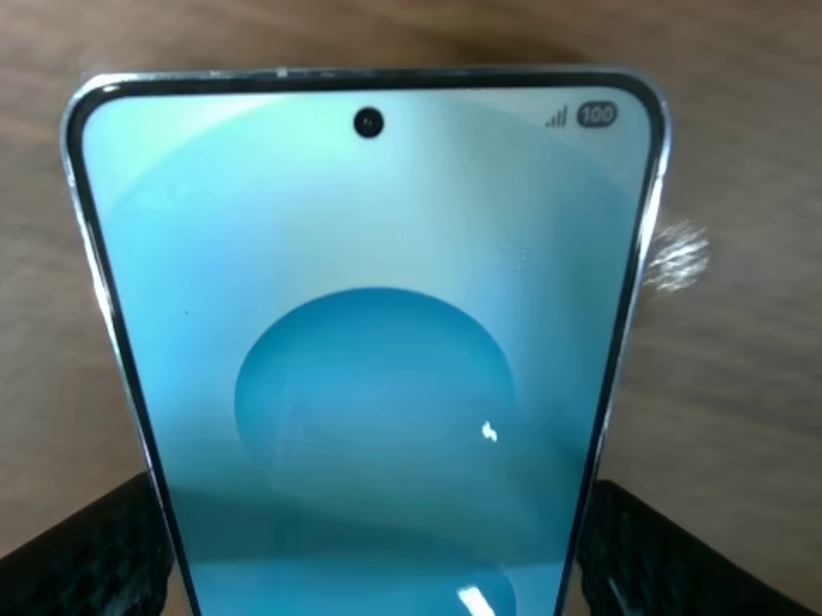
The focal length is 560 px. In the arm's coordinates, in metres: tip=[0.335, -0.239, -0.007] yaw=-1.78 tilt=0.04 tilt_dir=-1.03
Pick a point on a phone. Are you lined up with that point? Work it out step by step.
Phone: pixel (369, 230)
Spot straight below the gripper: (377, 506)
Error right in the picture ≈ -0.001 m
Error up in the picture ≈ 0.052 m
Picture right, in the arm's axes = (cos(yaw), sin(yaw)) = (cos(-1.78), sin(-1.78)) = (-0.208, -0.978)
Picture up, in the arm's axes = (-sin(yaw), cos(yaw)) = (0.978, -0.208)
Move = error right × picture right + error up × picture up = -0.001 × (-0.208, -0.978) + 0.052 × (0.978, -0.208) = (0.051, -0.010) m
Target = tip + move = (0.335, -0.239) + (0.051, -0.010) = (0.386, -0.249) m
Distance to move = √(0.051² + (-0.010)²) = 0.052 m
Lined up (within 0.02 m)? 0.052 ≥ 0.02, so no
